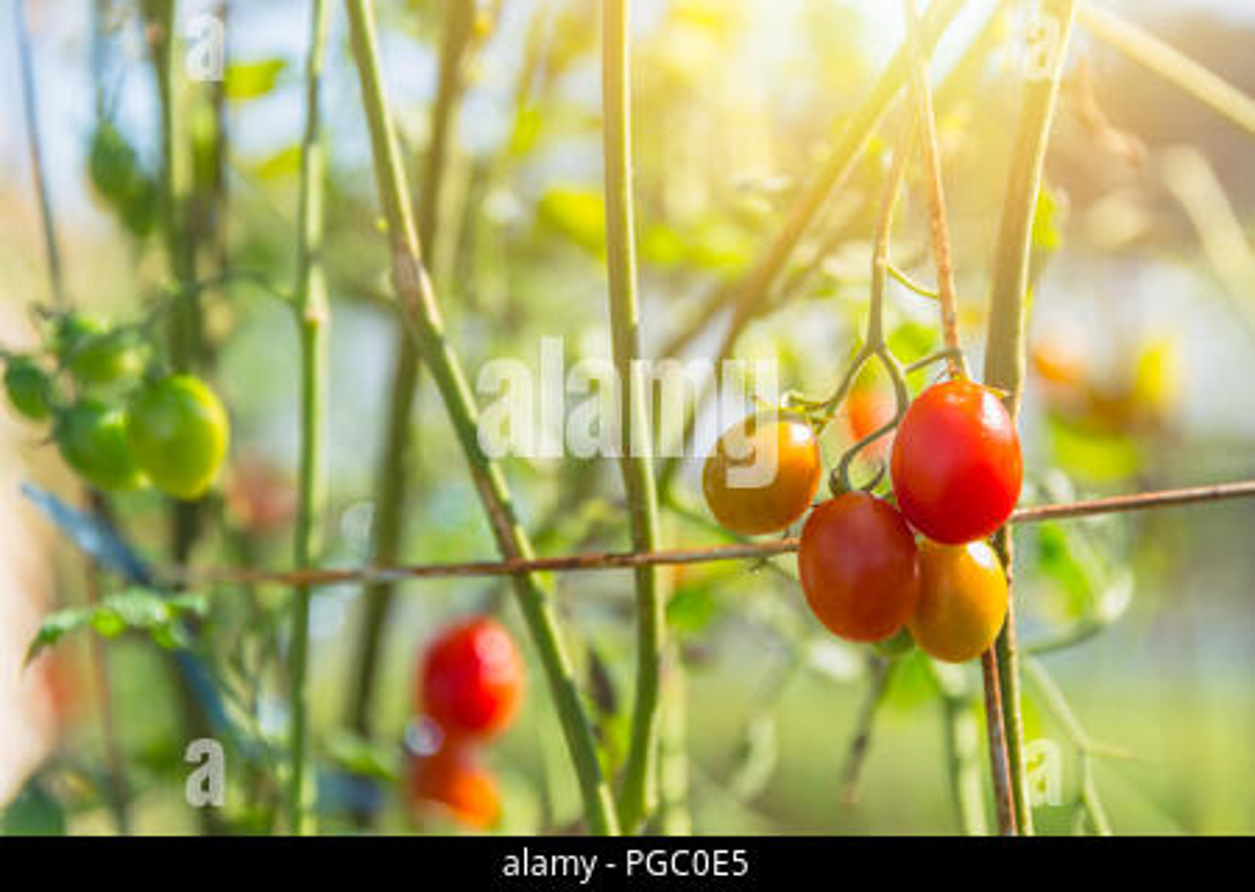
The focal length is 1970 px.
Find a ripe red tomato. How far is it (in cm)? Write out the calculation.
Location: (957, 464)
Endpoints: (952, 544), (957, 380)
Span in pixels = √((957 − 952)² + (544 − 380)²) = 164 px
True span ≈ 3.4 cm
Depth = focal length × true span ÷ span in pixels = 1970 × 3.4 ÷ 164 = 40.8 cm
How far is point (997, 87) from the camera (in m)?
0.617
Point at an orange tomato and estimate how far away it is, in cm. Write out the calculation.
Location: (957, 600)
Endpoints: (952, 662), (966, 544)
Span in pixels = √((966 − 952)² + (662 − 544)²) = 119 px
True span ≈ 2.5 cm
Depth = focal length × true span ÷ span in pixels = 1970 × 2.5 ÷ 119 = 41.4 cm
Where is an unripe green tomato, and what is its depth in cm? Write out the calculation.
Location: (179, 436)
Endpoints: (165, 380), (193, 500)
Span in pixels = √((193 − 165)² + (500 − 380)²) = 123 px
True span ≈ 3.4 cm
Depth = focal length × true span ÷ span in pixels = 1970 × 3.4 ÷ 123 = 54.5 cm
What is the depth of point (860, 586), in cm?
41.3
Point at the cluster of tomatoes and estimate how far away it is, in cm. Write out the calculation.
Location: (879, 533)
Endpoints: (704, 469), (997, 556)
Span in pixels = √((997 − 704)² + (556 − 469)²) = 306 px
True span ≈ 6.5 cm
Depth = focal length × true span ÷ span in pixels = 1970 × 6.5 ÷ 306 = 41.8 cm
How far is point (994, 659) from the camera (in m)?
0.429
